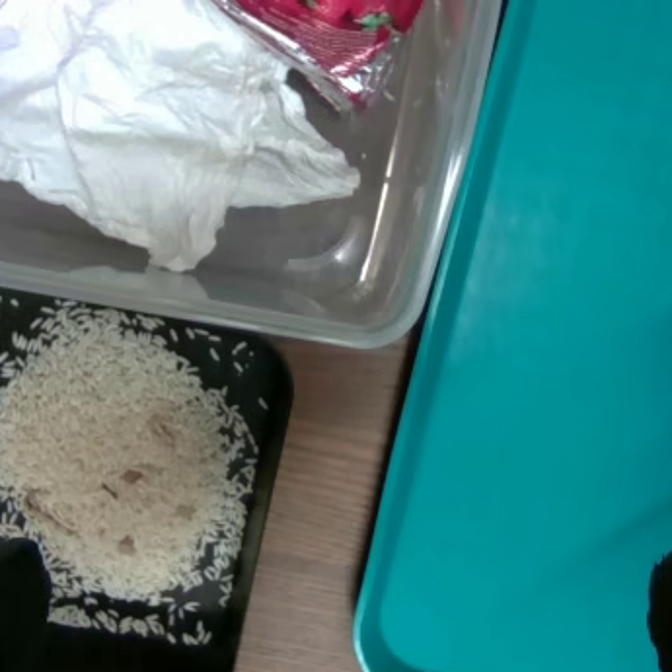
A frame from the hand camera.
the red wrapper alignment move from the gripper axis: left by 0.7 cm / up by 7.4 cm
